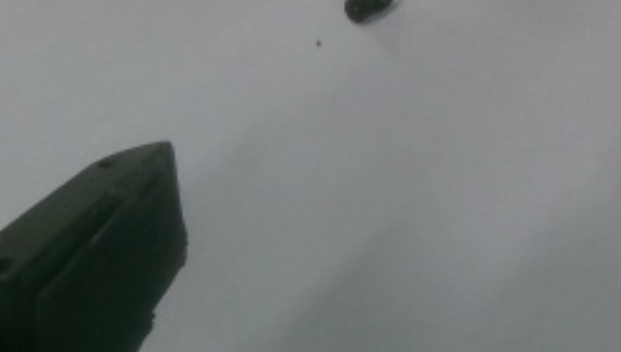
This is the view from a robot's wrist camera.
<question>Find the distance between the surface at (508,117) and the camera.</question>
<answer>Depth: 0.137 meters.</answer>
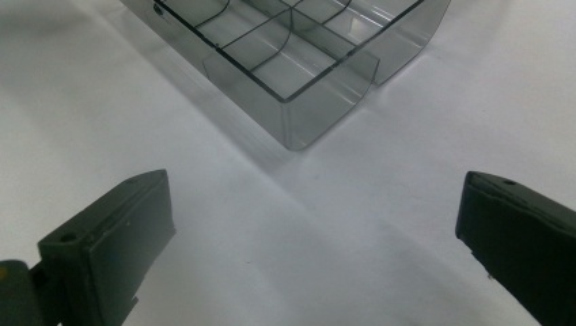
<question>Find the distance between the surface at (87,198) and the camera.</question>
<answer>Depth: 0.142 meters.</answer>
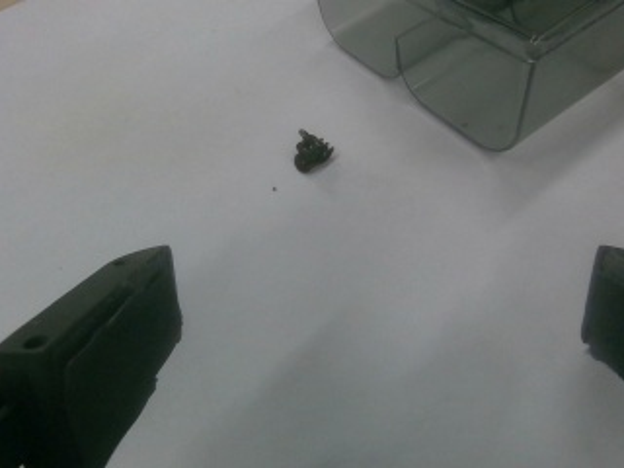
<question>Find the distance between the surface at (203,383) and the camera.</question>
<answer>Depth: 0.134 meters.</answer>
